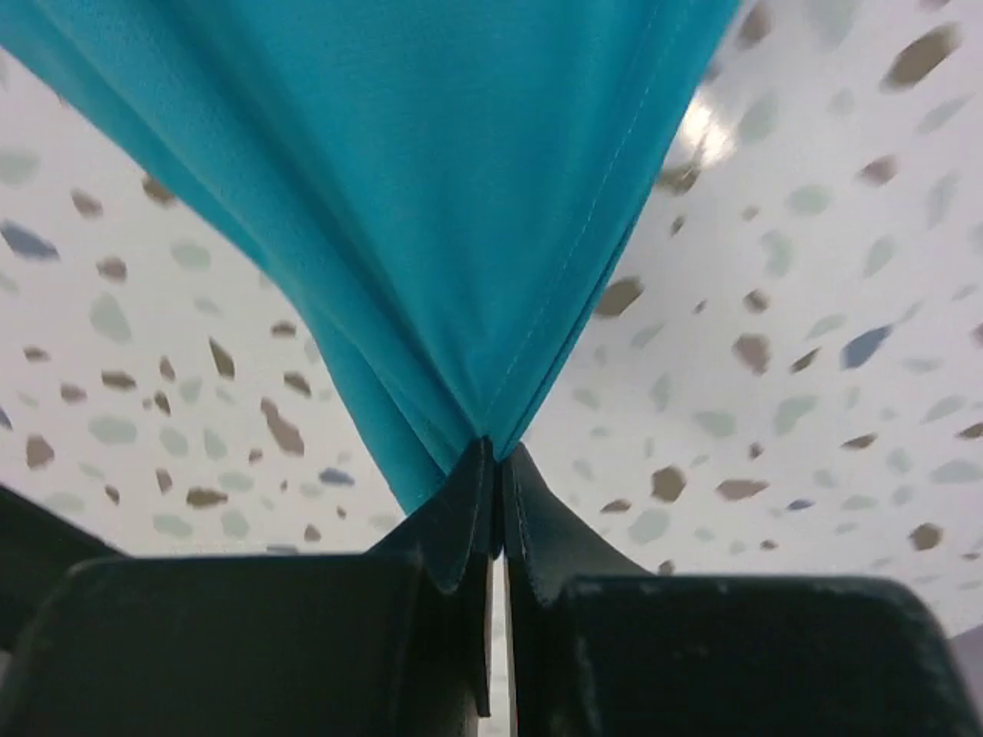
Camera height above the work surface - 21.2 centimeters.
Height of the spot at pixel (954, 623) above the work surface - 0.0 centimeters.
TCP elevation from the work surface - 9.4 centimeters.
